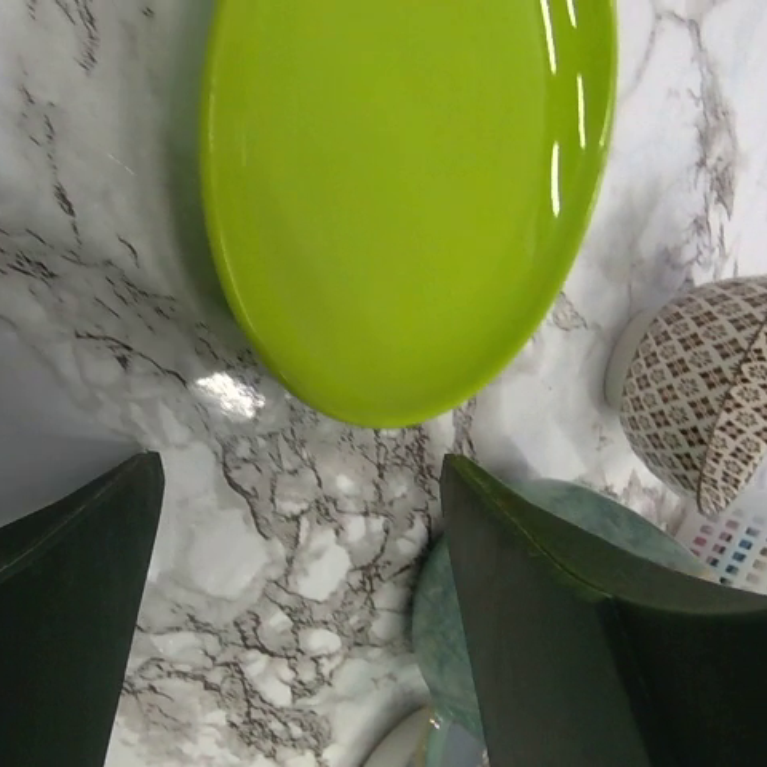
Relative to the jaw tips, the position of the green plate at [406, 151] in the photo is higher.
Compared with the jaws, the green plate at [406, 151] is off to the right.
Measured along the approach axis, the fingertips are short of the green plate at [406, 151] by 7.5 cm.
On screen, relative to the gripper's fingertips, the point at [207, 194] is higher.
